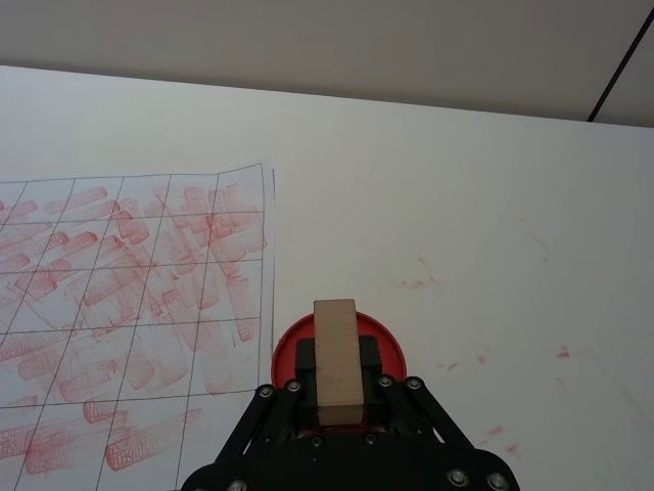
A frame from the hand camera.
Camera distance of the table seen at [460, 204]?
Approx. 26 cm
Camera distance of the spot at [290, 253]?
Approx. 24 cm
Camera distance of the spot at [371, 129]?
Approx. 30 cm
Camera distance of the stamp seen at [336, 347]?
Approx. 16 cm
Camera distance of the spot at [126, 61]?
Approx. 34 cm
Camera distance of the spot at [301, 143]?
Approx. 30 cm
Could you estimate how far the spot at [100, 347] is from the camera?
Approx. 21 cm
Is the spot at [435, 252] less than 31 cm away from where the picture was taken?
Yes
